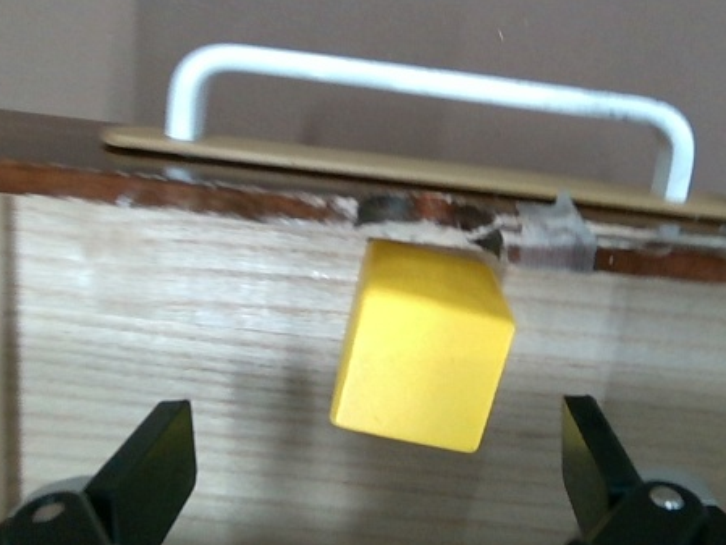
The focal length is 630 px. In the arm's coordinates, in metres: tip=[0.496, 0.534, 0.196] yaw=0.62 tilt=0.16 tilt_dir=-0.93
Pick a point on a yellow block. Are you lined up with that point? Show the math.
Yellow block: at (424, 342)
Where the gripper would land: (381, 366)
Error right in the picture: about 0.013 m
Error up in the picture: about 0.008 m
Picture right, in the arm's axes = (cos(yaw), sin(yaw)) = (cos(0.62), sin(0.62)) = (0.814, 0.581)
Picture up, in the arm's axes = (-sin(yaw), cos(yaw)) = (-0.581, 0.814)
Move = error right * picture right + error up * picture up = 0.013 * (0.814, 0.581) + 0.008 * (-0.581, 0.814) = (0.006, 0.014) m
Goal = tip + move = (0.496, 0.534) + (0.006, 0.014) = (0.502, 0.548) m
Distance to move = sqrt(0.006^2 + 0.014^2) = 0.015 m
Lined up (within 0.02 m)? 0.015 < 0.02, so yes
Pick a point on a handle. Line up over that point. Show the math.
Handle: at (432, 91)
Where the gripper would land: (381, 366)
Error right in the picture: about 0.017 m
Error up in the picture: about 0.077 m
Picture right, in the arm's axes = (cos(yaw), sin(yaw)) = (cos(0.62), sin(0.62)) = (0.814, 0.581)
Picture up, in the arm's axes = (-sin(yaw), cos(yaw)) = (-0.581, 0.814)
Move = error right * picture right + error up * picture up = 0.017 * (0.814, 0.581) + 0.077 * (-0.581, 0.814) = (-0.031, 0.073) m
Goal = tip + move = (0.496, 0.534) + (-0.031, 0.073) = (0.465, 0.607) m
Distance to move = sqrt((-0.031)^2 + 0.073^2) = 0.079 m
Lined up already (within 0.02 m)? 0.079 >= 0.02, so no
